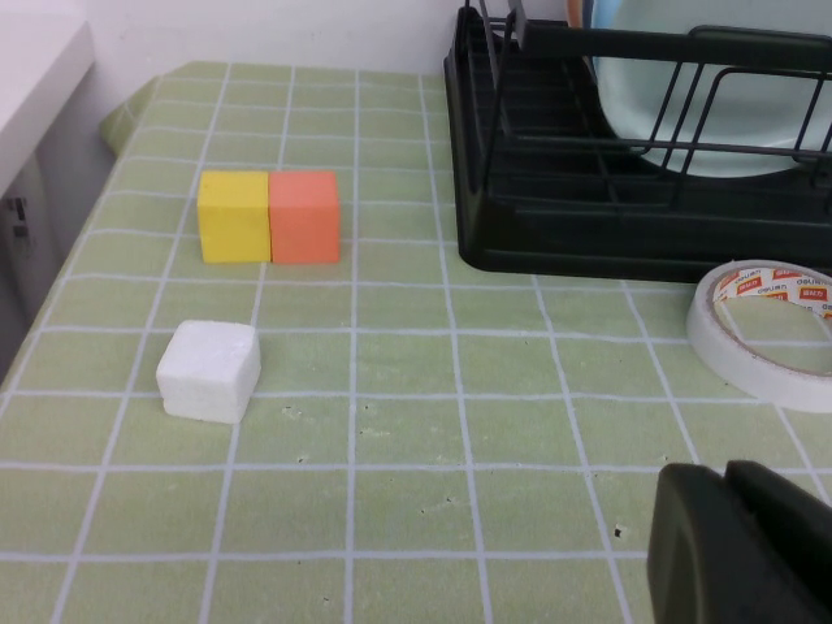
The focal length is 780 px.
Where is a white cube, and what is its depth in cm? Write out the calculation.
Location: (208, 371)
Edge pixels: (202, 421), (214, 321)
Size in pixels = sqrt((214 - 202)**2 + (421 - 321)**2) = 101 px
Real size ~ 4.4 cm
Distance from the camera = focal length * real size / size in pixels = 780 * 4.4 / 101 = 34.0 cm
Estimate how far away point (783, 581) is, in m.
0.081
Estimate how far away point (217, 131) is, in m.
0.561
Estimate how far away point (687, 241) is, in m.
0.437
